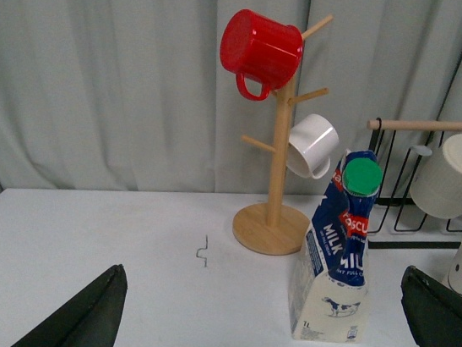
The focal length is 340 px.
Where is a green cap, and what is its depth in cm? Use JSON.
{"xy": [363, 175], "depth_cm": 27.6}
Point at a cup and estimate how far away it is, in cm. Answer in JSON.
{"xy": [259, 48], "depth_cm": 34.9}
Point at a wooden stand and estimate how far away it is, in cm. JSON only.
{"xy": [271, 228], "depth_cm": 52.5}
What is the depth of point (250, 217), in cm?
54.8
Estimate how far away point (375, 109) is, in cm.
53.1
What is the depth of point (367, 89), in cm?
50.7
